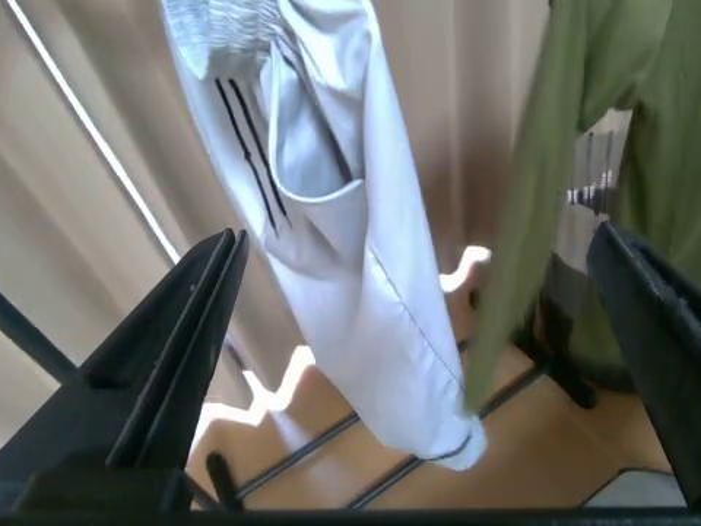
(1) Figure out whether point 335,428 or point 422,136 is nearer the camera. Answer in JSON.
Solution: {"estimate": "point 422,136"}
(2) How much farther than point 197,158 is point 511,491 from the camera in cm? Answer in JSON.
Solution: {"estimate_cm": 20.0}
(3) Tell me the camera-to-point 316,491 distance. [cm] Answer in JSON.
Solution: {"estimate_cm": 105.3}
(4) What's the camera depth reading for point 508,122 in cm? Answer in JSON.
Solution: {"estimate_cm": 103.0}
